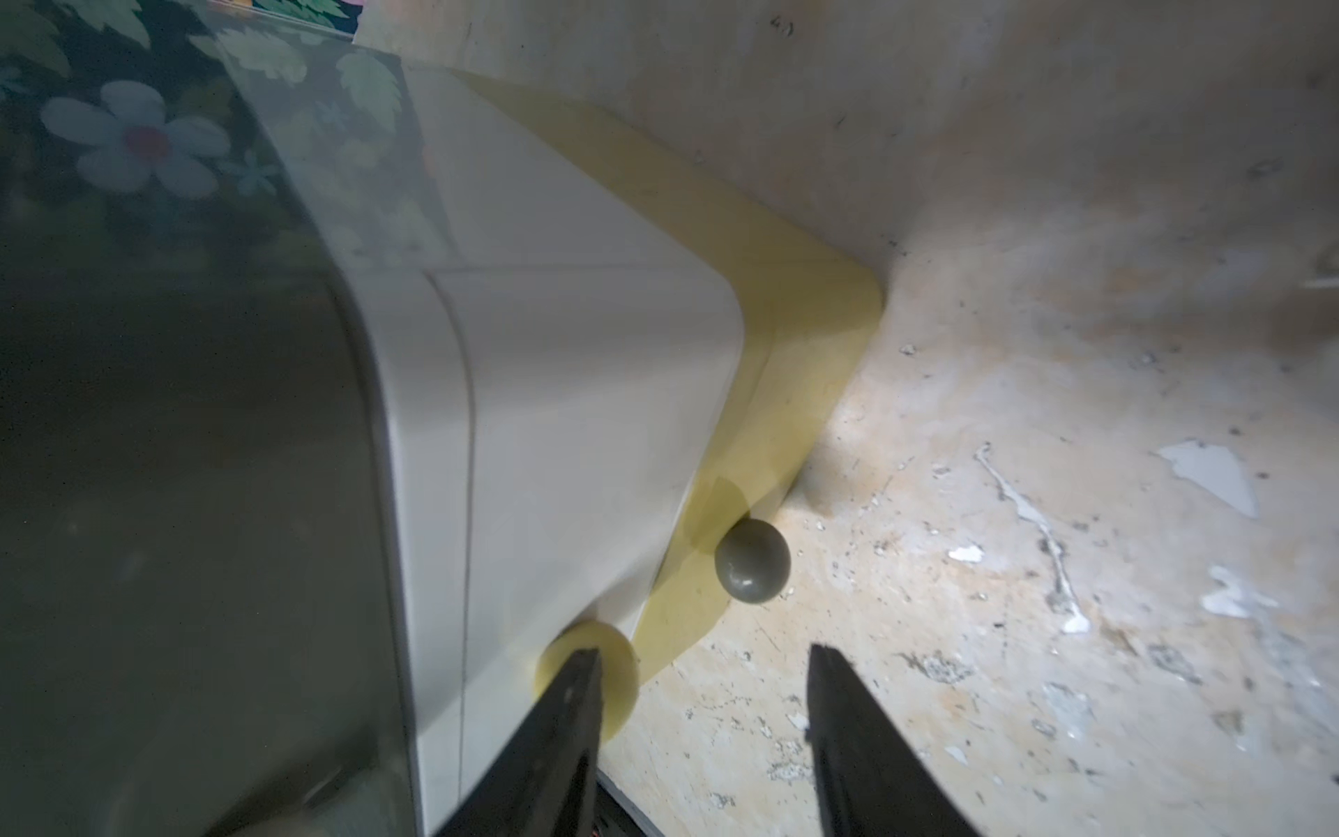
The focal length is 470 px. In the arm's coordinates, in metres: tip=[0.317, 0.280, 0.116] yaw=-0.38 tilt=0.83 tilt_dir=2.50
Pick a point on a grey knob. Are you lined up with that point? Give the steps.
Grey knob: at (750, 550)
Spot straight below the gripper: (913, 505)
Error right in the picture: about -0.036 m
Error up in the picture: about -0.015 m
Picture right, in the arm's axes = (cos(yaw), sin(yaw)) = (cos(-0.38), sin(-0.38)) = (0.929, -0.371)
Picture up, in the arm's axes = (-sin(yaw), cos(yaw)) = (0.371, 0.929)
Move = error right * picture right + error up * picture up = -0.036 * (0.929, -0.371) + (-0.015) * (0.371, 0.929) = (-0.039, -0.001) m
Target = tip + move = (0.317, 0.280) + (-0.039, -0.001) = (0.278, 0.279) m
Distance to move = sqrt((-0.039)^2 + (-0.001)^2) = 0.039 m
Lined up (within 0.02 m)? 0.039 >= 0.02, so no
